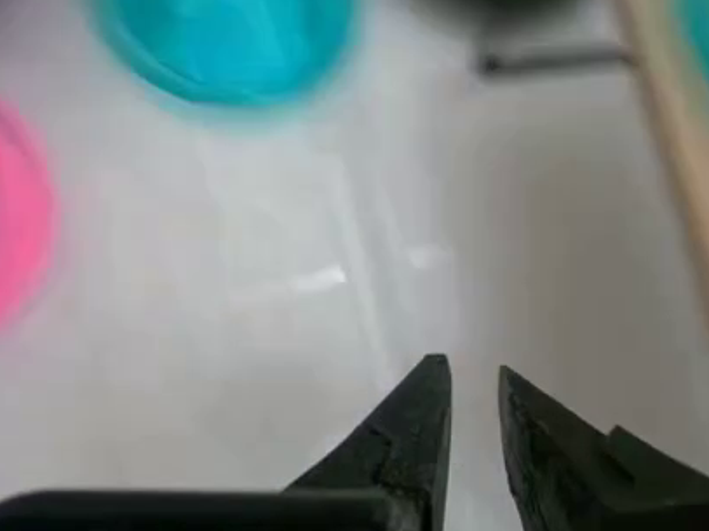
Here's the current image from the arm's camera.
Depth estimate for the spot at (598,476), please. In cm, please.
Maybe 5.9 centimetres.

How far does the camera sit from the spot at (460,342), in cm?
Estimated at 32.8 centimetres.

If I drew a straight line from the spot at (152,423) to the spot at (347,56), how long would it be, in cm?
Approximately 23.7 centimetres.

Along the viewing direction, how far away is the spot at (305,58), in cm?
I'd say 34.7 centimetres.

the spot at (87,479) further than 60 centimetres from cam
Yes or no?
no

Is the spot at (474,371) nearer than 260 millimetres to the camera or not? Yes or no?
no

